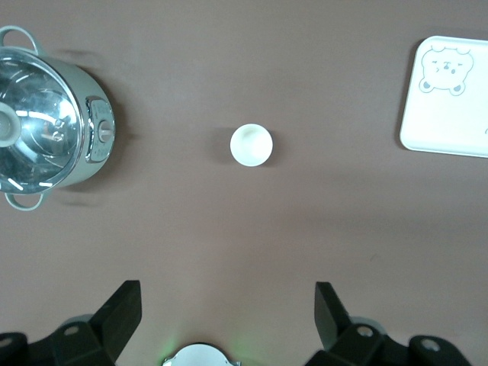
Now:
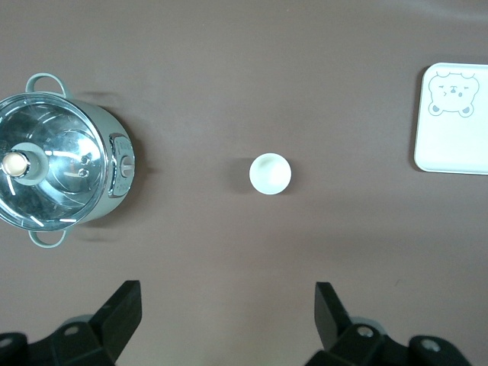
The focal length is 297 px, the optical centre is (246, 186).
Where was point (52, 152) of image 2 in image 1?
[27, 113]
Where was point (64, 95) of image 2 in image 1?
[36, 52]
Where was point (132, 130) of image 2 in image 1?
[112, 93]
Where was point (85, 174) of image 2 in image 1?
[59, 137]
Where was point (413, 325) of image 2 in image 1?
[384, 297]
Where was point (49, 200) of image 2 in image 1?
[26, 162]
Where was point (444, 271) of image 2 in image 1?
[418, 248]
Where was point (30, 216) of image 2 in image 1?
[6, 178]
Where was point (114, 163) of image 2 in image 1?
[91, 127]
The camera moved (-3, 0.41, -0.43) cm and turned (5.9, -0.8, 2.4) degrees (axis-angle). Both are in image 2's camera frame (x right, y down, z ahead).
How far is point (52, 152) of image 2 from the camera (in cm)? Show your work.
Same point in image 1: (27, 113)
Lens distortion: small
Without the rotation = (27, 113) rotated by (-5.9, 0.8, -2.4) degrees = (35, 154)
Parallax in x = 35 - 52 = -17 px
Pixels from centre = 35 - 246 = -211 px
Depth = (focal length × move right - pixels from centre × move ahead) / parallax = (297 × (-3) - (-211) × (-0.43)) / (-17) = (-891 - 90.73) / (-17) = -981.73 / (-17) = 57.7 cm
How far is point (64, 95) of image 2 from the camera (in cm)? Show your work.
Same point in image 1: (36, 52)
Lens distortion: small
Without the rotation = (36, 52) rotated by (-5.9, 0.8, -2.4) degrees = (45, 97)
Parallax in x = 45 - 64 = -19 px
Pixels from centre = 45 - 246 = -201 px
Depth = (focal length × move right - pixels from centre × move ahead) / parallax = (297 × (-3) - (-201) × (-0.43)) / (-19) = (-891 - 86.43) / (-19) = -977.43 / (-19) = 51.4 cm
